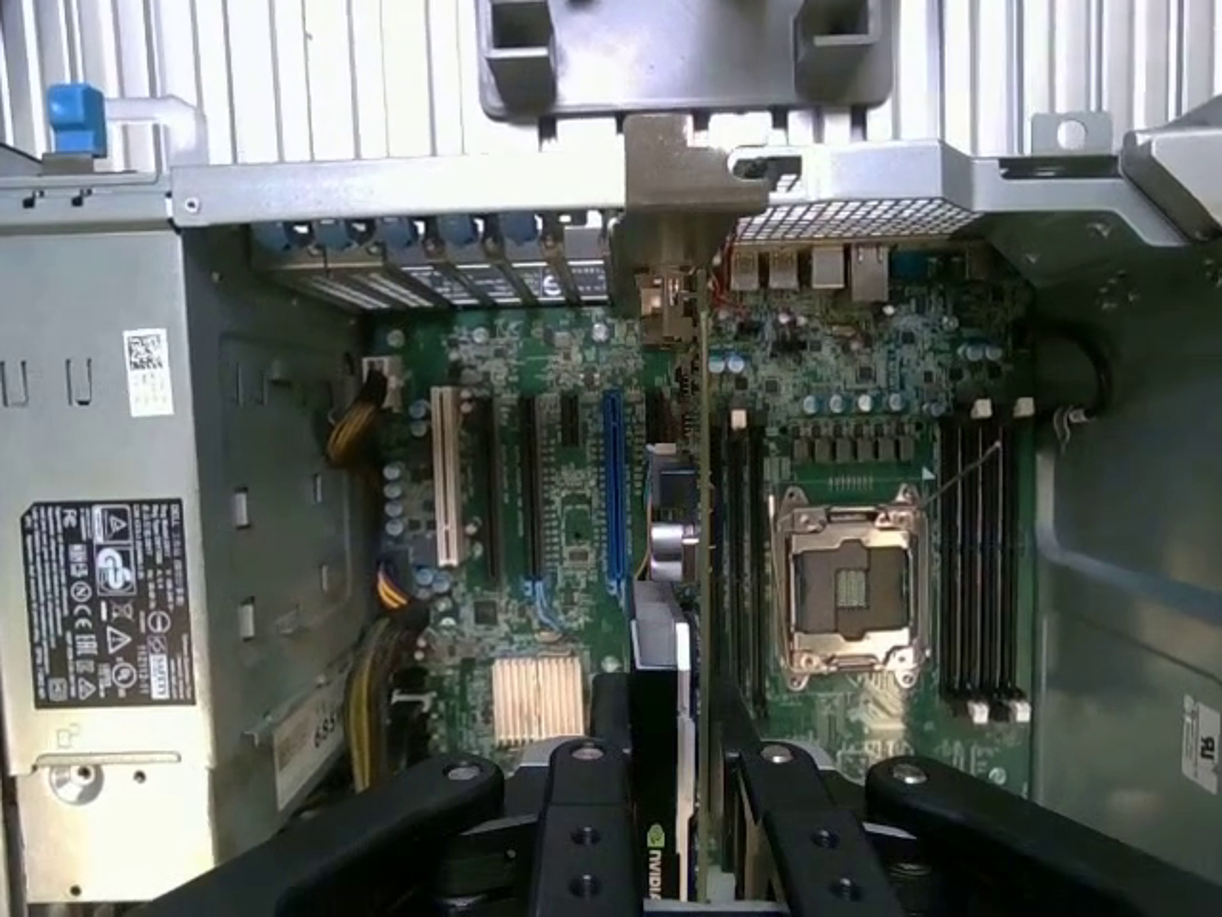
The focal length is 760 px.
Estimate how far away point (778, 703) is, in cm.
37.7
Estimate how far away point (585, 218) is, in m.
0.253
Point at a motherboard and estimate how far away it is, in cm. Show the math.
Position in the image: (871, 476)
Endpoints: (380, 531), (1029, 519)
Span in the image = √((1029 - 380)² + (531 - 519)²) = 649 px
Real span ≈ 31.8 cm
Distance from the camera = focal length · real span / span in the image = 760 · 31.8 / 649 = 37.2 cm
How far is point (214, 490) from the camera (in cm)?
23.9
